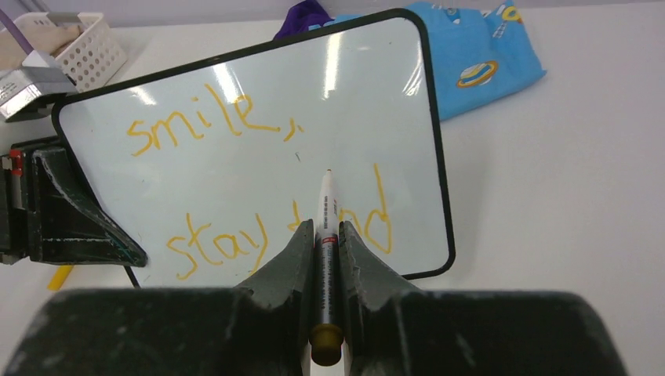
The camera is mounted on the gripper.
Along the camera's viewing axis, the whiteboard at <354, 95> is 25.0 centimetres out.
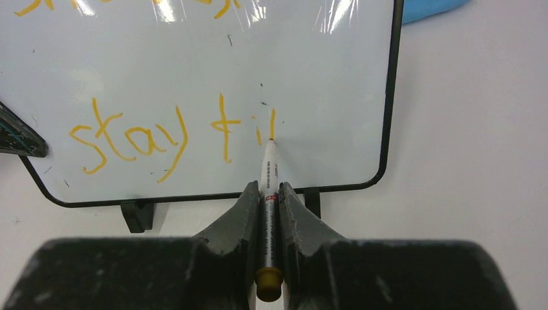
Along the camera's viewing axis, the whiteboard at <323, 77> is 19.7 centimetres out.
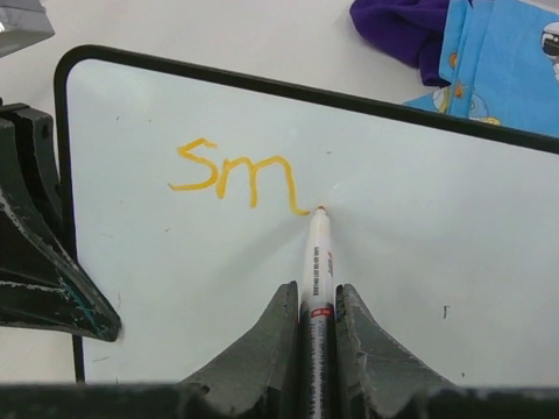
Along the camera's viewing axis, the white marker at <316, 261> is 15.5 centimetres out.
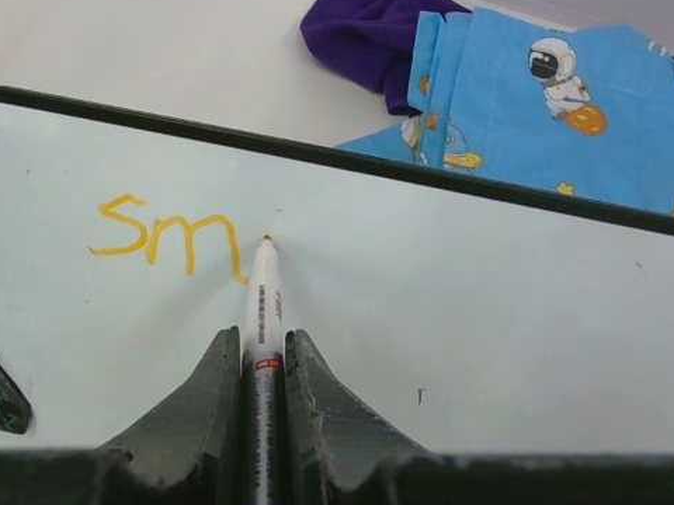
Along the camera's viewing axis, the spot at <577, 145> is 44.8 centimetres out.
